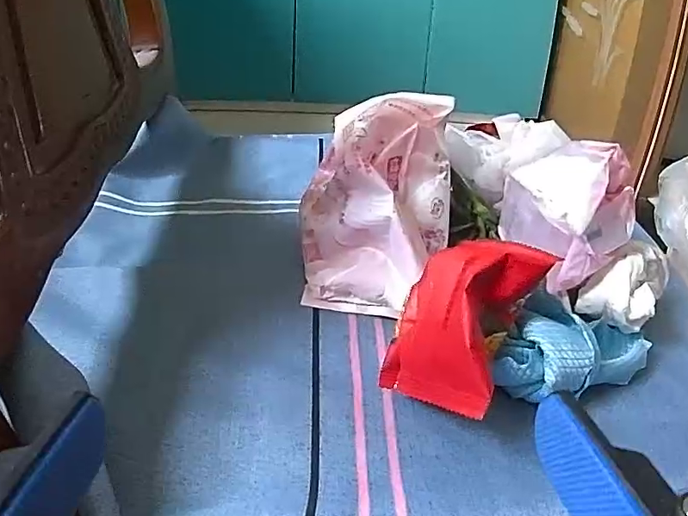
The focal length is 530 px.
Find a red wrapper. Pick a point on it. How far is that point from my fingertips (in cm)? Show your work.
Where the fingertips would meet: at (318, 388), depth ≈ 13.1 cm
Red wrapper: at (447, 331), depth ≈ 21.6 cm
Ahead = object depth − fingertip depth = 21.6 − 13.1 = 8.5 cm
Right of the fingertips ≈ 5.4 cm
Down from the fingertips ≈ -0.1 cm
Straight-line distance = √(ahead² + right² + down²) = √(8.5² + 5.4² + (-0.1)²) = 10.1 cm
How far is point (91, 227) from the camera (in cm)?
35.9
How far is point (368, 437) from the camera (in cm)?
22.7
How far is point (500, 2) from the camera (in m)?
1.45
